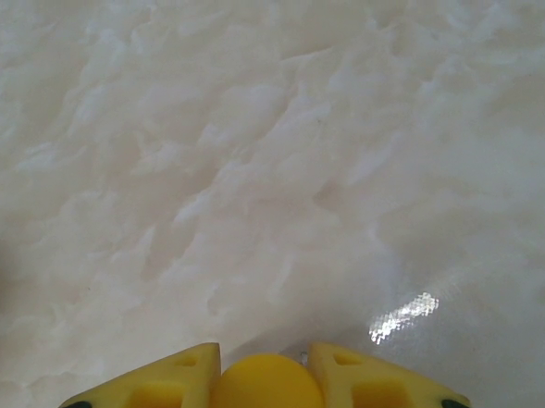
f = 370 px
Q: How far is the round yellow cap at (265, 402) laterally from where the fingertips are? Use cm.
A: right: 0.1 centimetres
